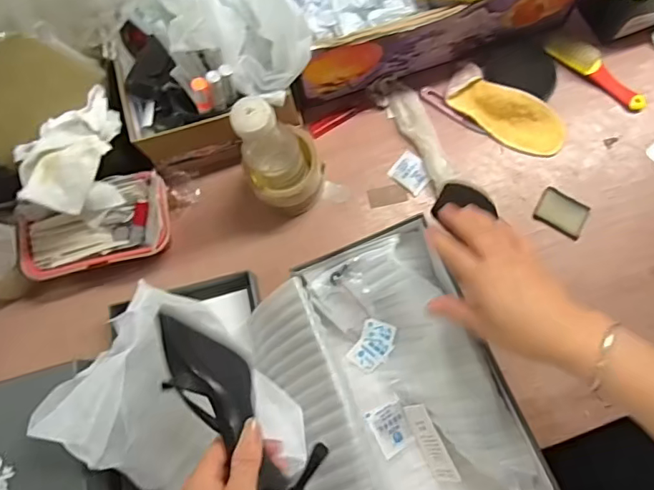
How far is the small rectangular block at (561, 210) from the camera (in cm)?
64.0
